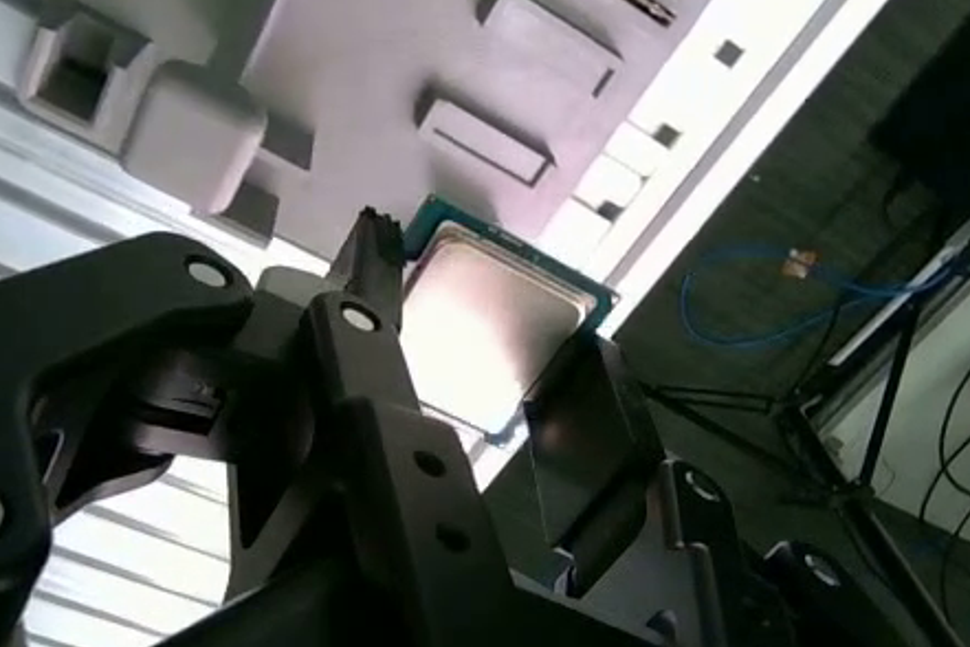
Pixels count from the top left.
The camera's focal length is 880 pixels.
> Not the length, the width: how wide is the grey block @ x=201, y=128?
about 2.9 centimetres
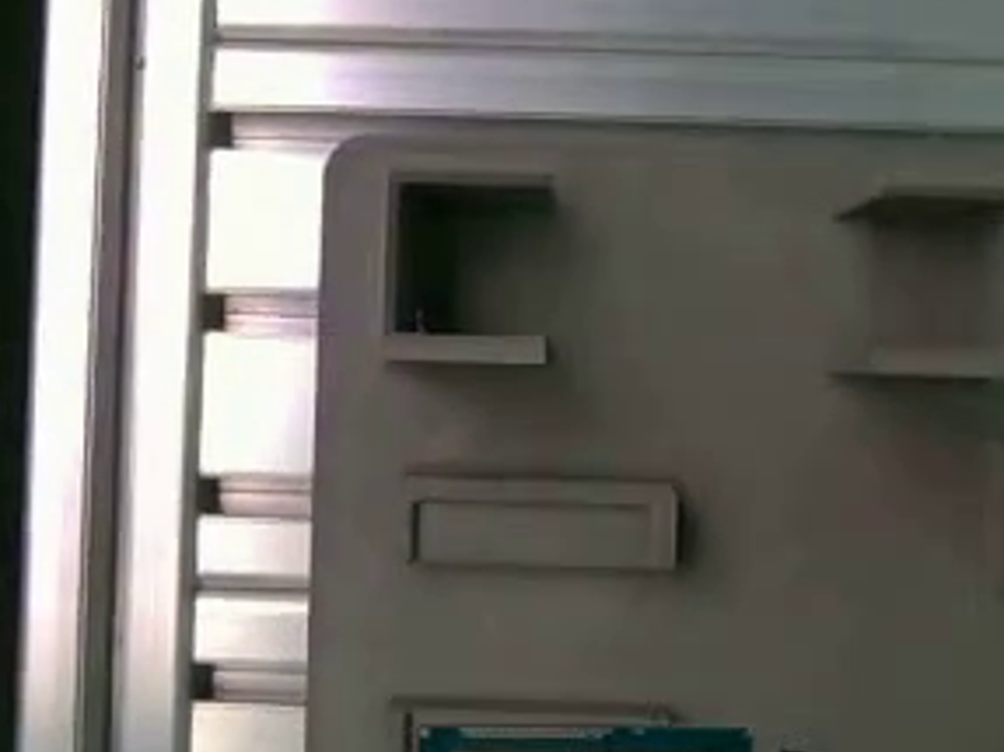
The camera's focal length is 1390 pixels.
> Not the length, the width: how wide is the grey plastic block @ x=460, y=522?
about 1.8 centimetres
